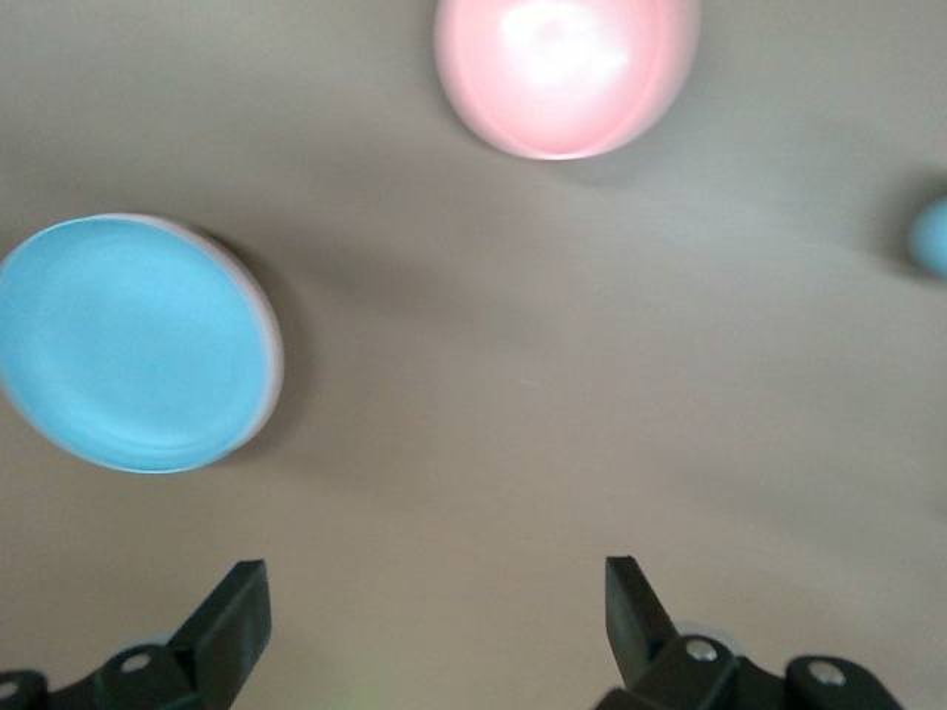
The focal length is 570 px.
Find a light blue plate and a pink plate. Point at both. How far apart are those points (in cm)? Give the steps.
Light blue plate: at (142, 354), depth ≈ 46.2 cm
Pink plate: at (554, 80), depth ≈ 38.0 cm
Difference in the image plane ≈ 37.1 cm
Depth difference = 46.2 − 38.0 = 8.2 cm
Straight-line distance = √(difference in the image plane² + depth difference²) = √(37.1² + 8.2²) = 38.0 cm
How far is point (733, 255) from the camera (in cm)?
41.8
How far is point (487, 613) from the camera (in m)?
0.531
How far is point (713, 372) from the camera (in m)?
0.445
